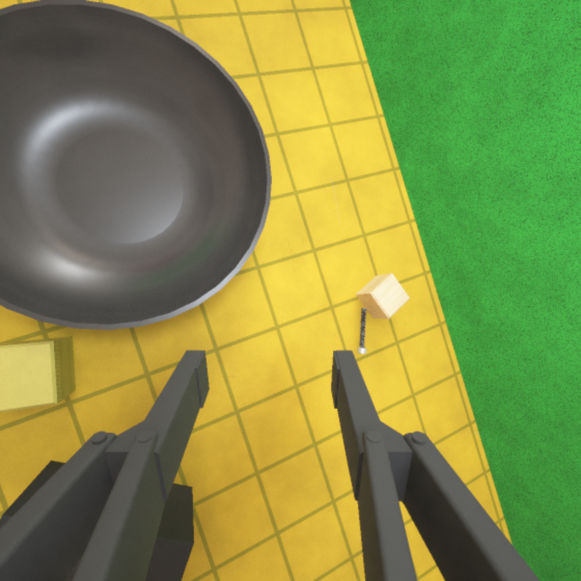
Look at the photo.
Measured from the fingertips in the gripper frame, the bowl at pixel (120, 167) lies 4 inches left, 4 inches up and 4 inches forward.
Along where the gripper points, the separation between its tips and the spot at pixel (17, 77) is 3 inches.
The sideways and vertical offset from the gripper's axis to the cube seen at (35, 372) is 5 inches left and 0 inches down.
